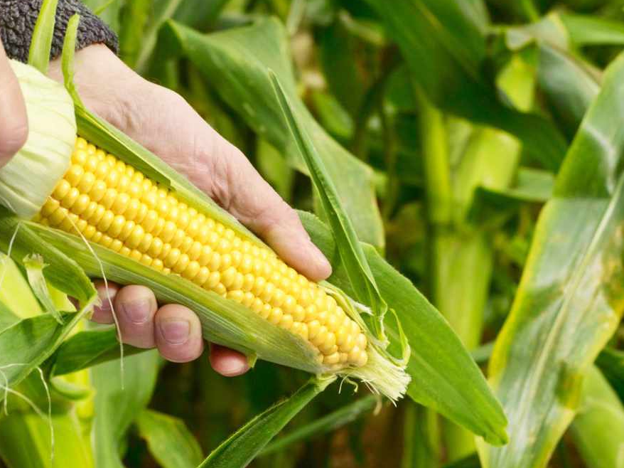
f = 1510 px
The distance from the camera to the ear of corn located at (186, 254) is 58.4 centimeters.
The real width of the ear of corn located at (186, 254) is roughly 4.2 centimeters.
